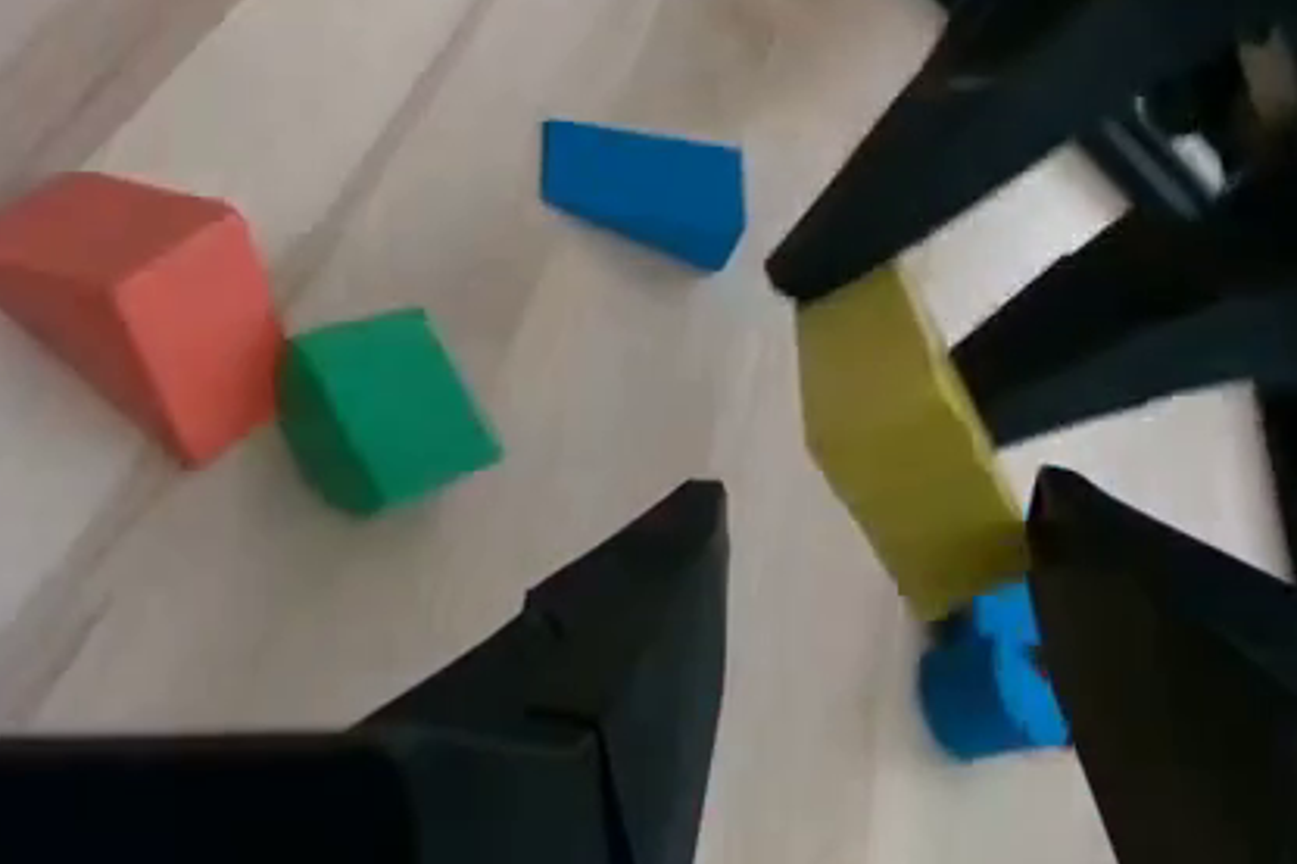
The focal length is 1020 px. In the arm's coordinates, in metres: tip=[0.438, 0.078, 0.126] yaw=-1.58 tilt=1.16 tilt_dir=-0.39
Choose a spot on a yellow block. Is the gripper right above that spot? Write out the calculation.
Yellow block: pixel (902, 447)
Where the gripper would land: (881, 510)
Gap right in the image ≈ -0.004 m
Gap up in the image ≈ 0.002 m
Image right, in the arm's axes = (cos(yaw), sin(yaw)) = (cos(-1.58), sin(-1.58)) = (-0.009, -1.000)
Image up, in the arm's axes = (-sin(yaw), cos(yaw)) = (1.000, -0.009)
Move = gap right · image right + gap up · image up = -0.004 · (-0.009, -1.000) + 0.002 · (1.000, -0.009) = (0.002, 0.004) m
Target = tip + move = (0.438, 0.078) + (0.002, 0.004) = (0.440, 0.082) m
Length of the move = √(0.002² + 0.004²) = 0.004 m
Lined up (within 0.02 m)? 0.004 < 0.02, so yes
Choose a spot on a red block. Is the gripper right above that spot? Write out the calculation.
Red block: pixel (110, 260)
Where the gripper would land: (881, 510)
Gap right in the image ≈ -0.076 m
Gap up in the image ≈ 0.065 m
Image right, in the arm's axes = (cos(yaw), sin(yaw)) = (cos(-1.58), sin(-1.58)) = (-0.009, -1.000)
Image up, in the arm's axes = (-sin(yaw), cos(yaw)) = (1.000, -0.009)
Move = gap right · image right + gap up · image up = -0.076 · (-0.009, -1.000) + 0.065 · (1.000, -0.009) = (0.066, 0.075) m
Target = tip + move = (0.438, 0.078) + (0.066, 0.075) = (0.504, 0.153) m
Length of the move = √(0.066² + 0.075²) = 0.100 m
Lined up (within 0.02 m)? 0.100 ≥ 0.02, so no
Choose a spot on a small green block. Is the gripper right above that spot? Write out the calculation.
Small green block: pixel (381, 422)
Where the gripper would land: (881, 510)
Gap right in the image ≈ -0.023 m
Gap up in the image ≈ 0.056 m
Image right, in the arm's axes = (cos(yaw), sin(yaw)) = (cos(-1.58), sin(-1.58)) = (-0.009, -1.000)
Image up, in the arm's axes = (-sin(yaw), cos(yaw)) = (1.000, -0.009)
Move = gap right · image right + gap up · image up = -0.023 · (-0.009, -1.000) + 0.056 · (1.000, -0.009) = (0.056, 0.022) m
Target = tip + move = (0.438, 0.078) + (0.056, 0.022) = (0.494, 0.100) m
Length of the move = √(0.056² + 0.022²) = 0.060 m
Lined up (within 0.02 m)? 0.060 ≥ 0.02, so no
